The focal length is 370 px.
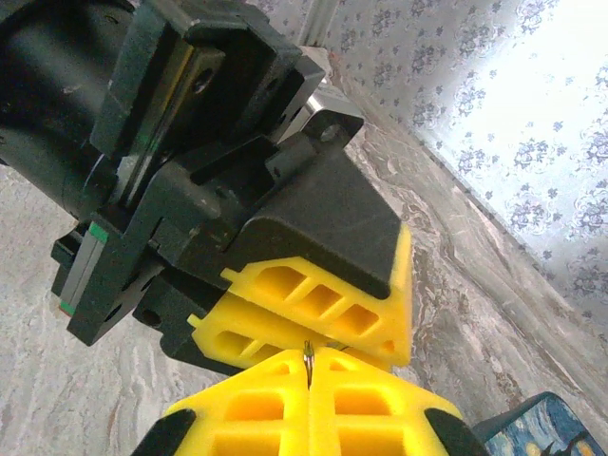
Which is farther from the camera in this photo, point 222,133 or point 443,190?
point 443,190

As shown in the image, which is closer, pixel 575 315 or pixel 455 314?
pixel 455 314

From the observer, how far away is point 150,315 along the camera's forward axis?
104 millimetres

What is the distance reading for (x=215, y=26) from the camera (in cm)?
6.7

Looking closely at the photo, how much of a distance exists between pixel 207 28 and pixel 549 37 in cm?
55.6

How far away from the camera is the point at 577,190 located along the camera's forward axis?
0.474 metres

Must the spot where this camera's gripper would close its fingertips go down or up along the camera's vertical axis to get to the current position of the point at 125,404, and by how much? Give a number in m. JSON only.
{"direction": "down", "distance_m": 0.080}

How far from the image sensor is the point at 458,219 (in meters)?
0.518

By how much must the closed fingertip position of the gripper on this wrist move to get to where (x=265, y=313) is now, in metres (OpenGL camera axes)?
(-0.012, 0.013, -0.006)

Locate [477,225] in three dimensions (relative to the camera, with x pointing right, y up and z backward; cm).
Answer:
(24.5, 0.4, -52.7)

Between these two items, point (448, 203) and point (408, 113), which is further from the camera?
point (408, 113)

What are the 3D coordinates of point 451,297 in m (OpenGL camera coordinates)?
(0.163, -0.077, -0.413)

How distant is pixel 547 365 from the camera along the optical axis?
0.399 metres

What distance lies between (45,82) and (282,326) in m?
0.081

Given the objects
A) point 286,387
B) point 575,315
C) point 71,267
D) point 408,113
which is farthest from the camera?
point 408,113

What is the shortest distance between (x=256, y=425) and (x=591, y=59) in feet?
1.848

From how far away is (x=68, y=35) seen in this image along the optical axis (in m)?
0.086

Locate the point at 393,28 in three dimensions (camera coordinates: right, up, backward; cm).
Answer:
(15.3, 34.7, -63.8)

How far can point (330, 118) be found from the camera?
16.5 centimetres

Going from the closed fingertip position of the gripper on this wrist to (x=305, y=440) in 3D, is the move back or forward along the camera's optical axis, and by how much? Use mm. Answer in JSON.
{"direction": "back", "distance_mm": 37}

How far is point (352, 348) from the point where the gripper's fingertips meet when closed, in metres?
0.015

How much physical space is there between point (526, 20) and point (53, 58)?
57.7cm

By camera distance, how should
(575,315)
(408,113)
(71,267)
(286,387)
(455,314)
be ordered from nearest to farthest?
(286,387) < (71,267) < (455,314) < (575,315) < (408,113)

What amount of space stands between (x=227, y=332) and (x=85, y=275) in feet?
0.128

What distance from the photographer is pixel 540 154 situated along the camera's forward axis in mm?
499

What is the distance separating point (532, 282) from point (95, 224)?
1.761 ft

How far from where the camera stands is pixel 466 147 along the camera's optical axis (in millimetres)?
578
